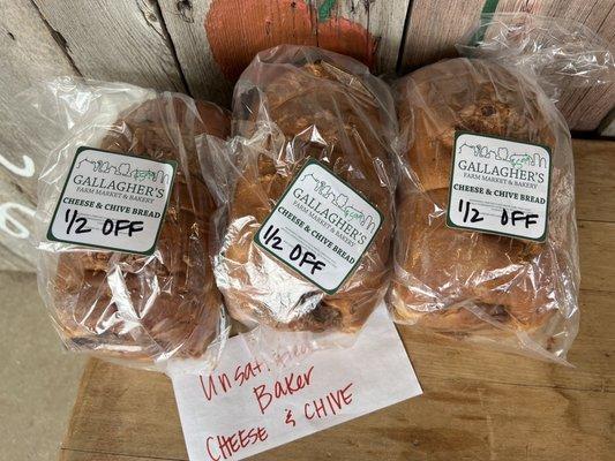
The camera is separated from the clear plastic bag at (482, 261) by 0.623 metres.
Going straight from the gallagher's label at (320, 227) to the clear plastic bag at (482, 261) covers 0.127 metres.
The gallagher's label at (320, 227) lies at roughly 0.630 metres from the camera.
